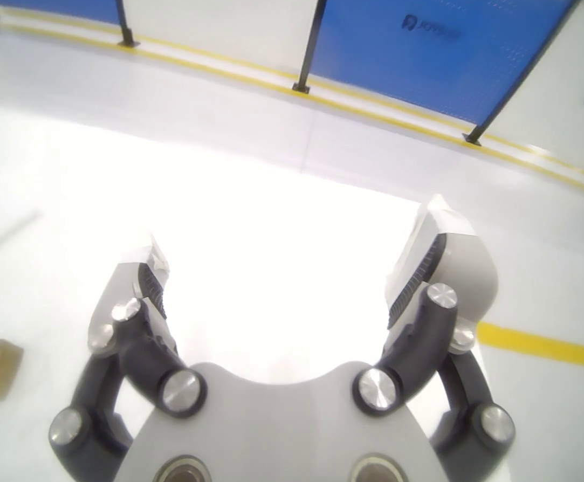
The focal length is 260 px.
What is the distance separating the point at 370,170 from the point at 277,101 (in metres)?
0.854

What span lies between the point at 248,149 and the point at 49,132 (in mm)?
1161

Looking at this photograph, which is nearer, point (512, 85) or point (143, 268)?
point (143, 268)

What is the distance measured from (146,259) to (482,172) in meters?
2.363

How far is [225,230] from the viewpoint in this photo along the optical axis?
0.346 m

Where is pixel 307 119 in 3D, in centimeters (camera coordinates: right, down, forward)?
(10.7, -85.1, 173.1)

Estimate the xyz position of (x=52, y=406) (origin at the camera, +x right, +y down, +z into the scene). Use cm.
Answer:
(-20.4, 14.3, 21.3)

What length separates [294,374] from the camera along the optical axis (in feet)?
0.882

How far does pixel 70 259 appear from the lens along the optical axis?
0.283 metres

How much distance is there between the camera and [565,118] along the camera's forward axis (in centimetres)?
178.7

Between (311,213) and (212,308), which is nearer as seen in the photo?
(212,308)

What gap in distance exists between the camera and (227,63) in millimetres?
1883

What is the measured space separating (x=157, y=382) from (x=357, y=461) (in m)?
0.049

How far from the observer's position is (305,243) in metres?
0.360

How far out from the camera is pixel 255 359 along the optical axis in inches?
10.63

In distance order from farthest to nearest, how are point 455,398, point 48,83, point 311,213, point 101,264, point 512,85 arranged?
point 512,85 > point 48,83 > point 311,213 > point 101,264 > point 455,398

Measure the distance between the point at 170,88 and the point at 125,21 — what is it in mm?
807

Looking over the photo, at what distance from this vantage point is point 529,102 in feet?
5.757

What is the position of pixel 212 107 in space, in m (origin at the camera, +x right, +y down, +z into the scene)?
(-0.530, -0.888, 1.614)

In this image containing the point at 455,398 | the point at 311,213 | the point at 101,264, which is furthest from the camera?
the point at 311,213

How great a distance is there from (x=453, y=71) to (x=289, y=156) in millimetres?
1373

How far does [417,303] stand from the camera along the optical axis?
3.08 inches

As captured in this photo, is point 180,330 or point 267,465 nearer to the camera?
point 267,465
